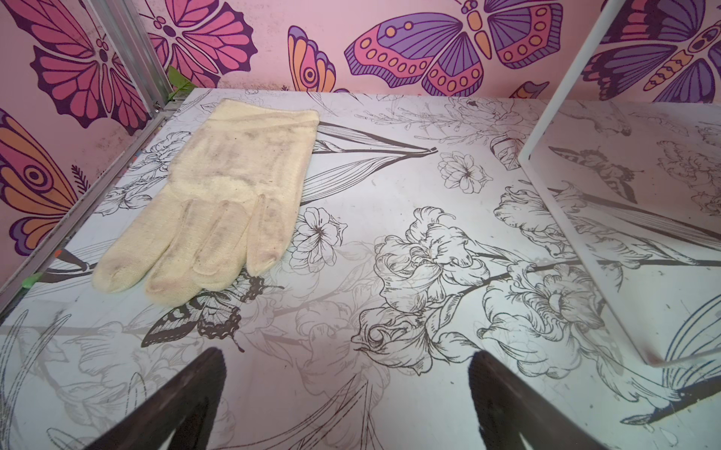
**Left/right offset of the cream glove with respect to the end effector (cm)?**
Left: 10.7 cm.

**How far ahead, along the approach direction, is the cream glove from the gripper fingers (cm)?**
13.0 cm.

